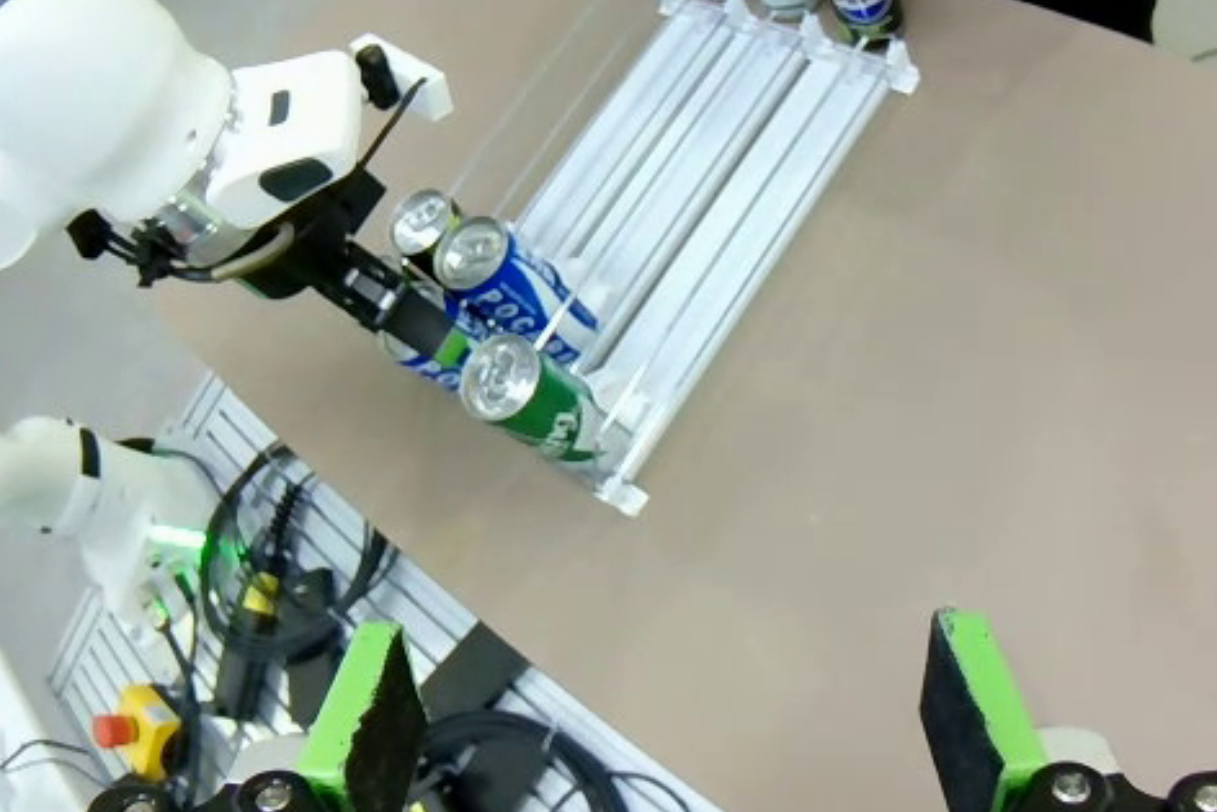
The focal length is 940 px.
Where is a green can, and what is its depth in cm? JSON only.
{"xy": [516, 390], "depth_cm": 51.2}
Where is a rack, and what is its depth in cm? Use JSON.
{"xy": [676, 197], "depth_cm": 69.1}
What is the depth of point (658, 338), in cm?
64.8
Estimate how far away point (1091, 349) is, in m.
0.549
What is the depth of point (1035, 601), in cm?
50.7
